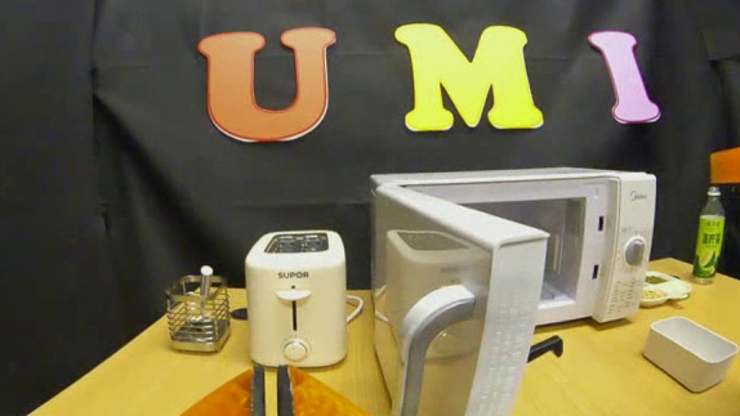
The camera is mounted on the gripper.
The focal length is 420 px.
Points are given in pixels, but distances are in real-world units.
The distance separating the spot at pixel (197, 156) and the spot at pixel (111, 282) is roughly 38 cm.
Measured in 3D, the distance from the spot at pixel (272, 321) to the spot at pixel (32, 164) is 59 cm.
Comparing the spot at pixel (272, 321) with the spot at pixel (32, 164), the nearer to the camera is the spot at pixel (272, 321).
Of the spot at pixel (84, 320) and the spot at pixel (539, 137), the one with the larger depth is the spot at pixel (539, 137).
